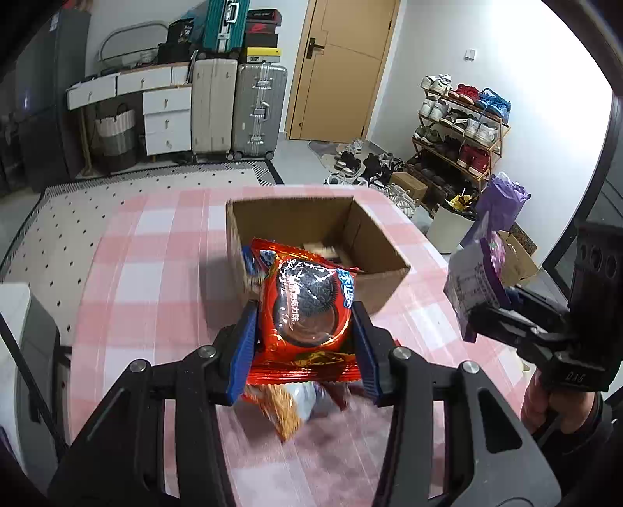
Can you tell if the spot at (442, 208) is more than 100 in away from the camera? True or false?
False

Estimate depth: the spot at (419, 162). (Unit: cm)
Approx. 224.3 cm

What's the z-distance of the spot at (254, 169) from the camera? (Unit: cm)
Approx. 193.8 cm

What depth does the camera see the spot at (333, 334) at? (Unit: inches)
Approx. 4.5 in

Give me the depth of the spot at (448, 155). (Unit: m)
Approx. 1.797 m

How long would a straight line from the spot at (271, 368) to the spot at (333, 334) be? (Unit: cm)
Approx. 3.6 cm

